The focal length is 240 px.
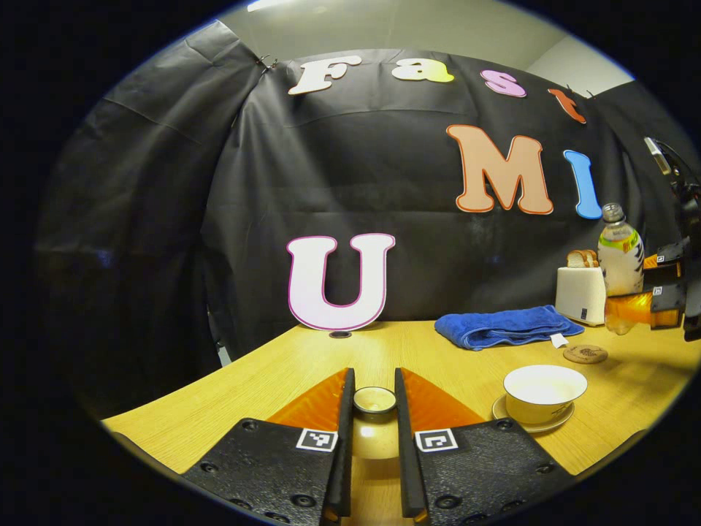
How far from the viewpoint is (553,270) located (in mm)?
507

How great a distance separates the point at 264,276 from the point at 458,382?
1.755ft

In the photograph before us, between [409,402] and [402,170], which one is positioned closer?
[409,402]

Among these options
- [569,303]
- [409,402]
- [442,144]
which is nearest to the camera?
[409,402]

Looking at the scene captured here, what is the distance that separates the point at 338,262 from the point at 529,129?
79.6cm

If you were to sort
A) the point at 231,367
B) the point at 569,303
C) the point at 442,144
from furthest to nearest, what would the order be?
the point at 442,144, the point at 569,303, the point at 231,367

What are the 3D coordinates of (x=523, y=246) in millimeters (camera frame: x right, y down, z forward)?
(486, -55, 527)

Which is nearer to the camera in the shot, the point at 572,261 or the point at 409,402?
the point at 409,402

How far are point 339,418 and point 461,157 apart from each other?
0.689 m

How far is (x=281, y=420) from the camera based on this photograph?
83 millimetres

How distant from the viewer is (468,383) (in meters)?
0.246

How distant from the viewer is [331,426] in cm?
8.0

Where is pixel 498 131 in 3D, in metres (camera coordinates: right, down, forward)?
(0.438, -0.468, 0.503)

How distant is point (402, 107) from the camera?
21.99 inches

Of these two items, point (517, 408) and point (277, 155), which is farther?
point (277, 155)

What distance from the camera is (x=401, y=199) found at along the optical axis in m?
0.592

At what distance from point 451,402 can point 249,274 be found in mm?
605

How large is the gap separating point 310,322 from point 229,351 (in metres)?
0.316

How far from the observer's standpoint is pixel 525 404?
0.114 meters

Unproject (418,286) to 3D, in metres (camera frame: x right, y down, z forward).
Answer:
(0.182, 0.073, 0.604)

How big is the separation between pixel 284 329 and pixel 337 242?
1.014ft

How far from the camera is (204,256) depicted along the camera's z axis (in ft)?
1.897

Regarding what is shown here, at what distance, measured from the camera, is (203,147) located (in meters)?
0.515
